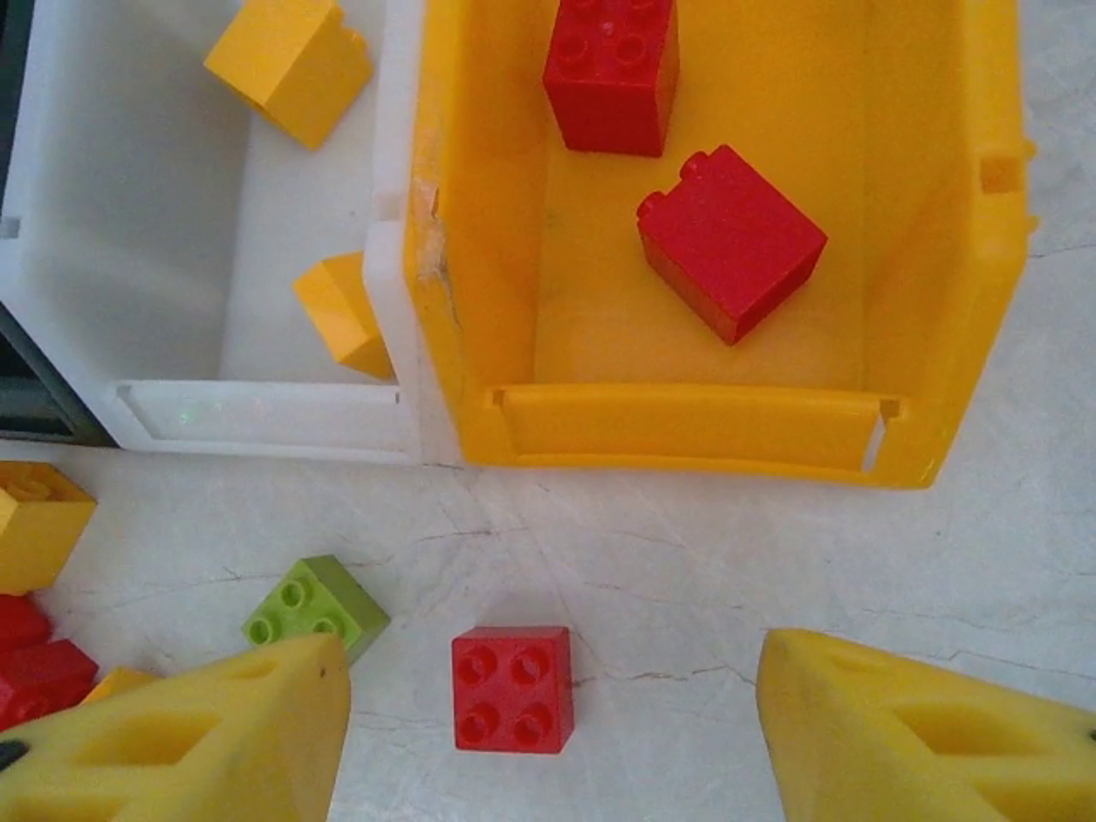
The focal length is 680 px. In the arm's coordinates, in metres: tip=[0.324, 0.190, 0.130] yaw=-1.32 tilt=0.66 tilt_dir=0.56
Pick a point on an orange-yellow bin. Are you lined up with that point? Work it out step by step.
Orange-yellow bin: pixel (877, 110)
Spot straight below the gripper: (638, 591)
Error right in the image ≈ 0.075 m
Error up in the image ≈ 0.134 m
Image right, in the arm's axes = (cos(yaw), sin(yaw)) = (cos(-1.32), sin(-1.32)) = (0.248, -0.969)
Image up, in the arm's axes = (-sin(yaw), cos(yaw)) = (0.969, 0.248)
Move = error right · image right + error up · image up = 0.075 · (0.248, -0.969) + 0.134 · (0.969, 0.248) = (0.148, -0.039) m
New position = tip + move = (0.324, 0.190) + (0.148, -0.039) = (0.472, 0.151) m
Distance to move = √(0.148² + (-0.039)²) = 0.153 m
Lined up (within 0.02 m)? 0.153 ≥ 0.02, so no
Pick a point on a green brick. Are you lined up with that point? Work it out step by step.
Green brick: pixel (317, 598)
Spot straight below the gripper: (638, 591)
Error right in the image ≈ -0.098 m
Error up in the image ≈ -0.002 m
Image right, in the arm's axes = (cos(yaw), sin(yaw)) = (cos(-1.32), sin(-1.32)) = (0.248, -0.969)
Image up, in the arm's axes = (-sin(yaw), cos(yaw)) = (0.969, 0.248)
Move = error right · image right + error up · image up = -0.098 · (0.248, -0.969) + (-0.002) · (0.969, 0.248) = (-0.026, 0.094) m
New position = tip + move = (0.324, 0.190) + (-0.026, 0.094) = (0.298, 0.284) m
Distance to move = √((-0.026)² + 0.094²) = 0.098 m
Lined up (within 0.02 m)? 0.098 ≥ 0.02, so no
